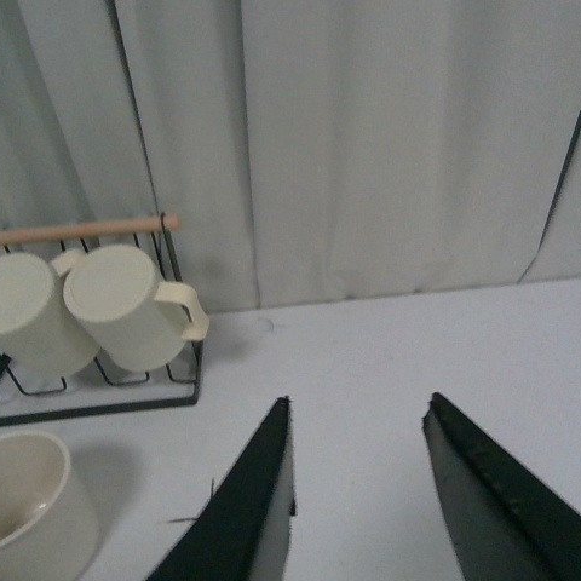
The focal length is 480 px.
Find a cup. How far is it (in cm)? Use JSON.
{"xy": [143, 317], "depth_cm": 38.6}
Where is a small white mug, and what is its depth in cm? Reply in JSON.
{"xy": [11, 301], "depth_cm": 37.4}
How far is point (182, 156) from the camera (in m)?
0.449
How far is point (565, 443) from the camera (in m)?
0.428
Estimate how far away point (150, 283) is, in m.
0.385
